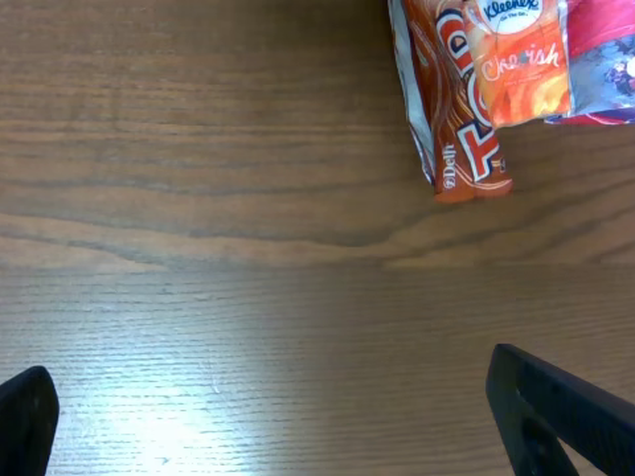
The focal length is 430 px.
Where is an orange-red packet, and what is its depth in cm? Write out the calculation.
Pixel: (513, 27)
Edges: (474, 64), (565, 56)
Apparent size = sqrt((565 - 474)^2 + (64 - 56)^2) = 91 px
Real size: about 5.0 cm
Distance = focal length * real size / apparent size = 430 * 5.0 / 91 = 23.6 cm
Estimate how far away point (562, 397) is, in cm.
7.1
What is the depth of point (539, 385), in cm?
7.7
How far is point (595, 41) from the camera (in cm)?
22.5
